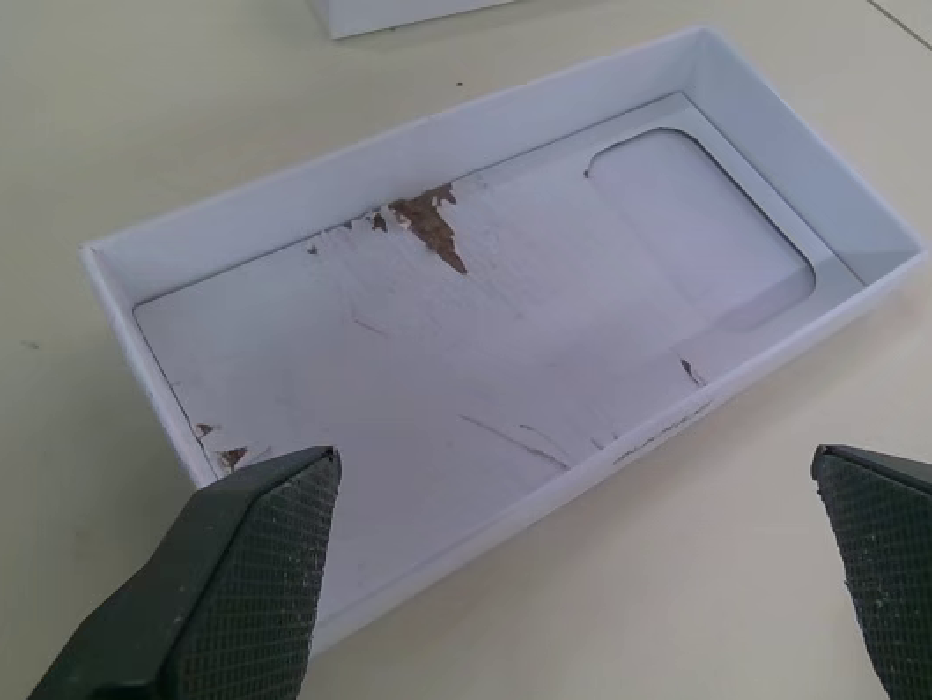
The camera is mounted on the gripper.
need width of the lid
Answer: 4.8 inches.
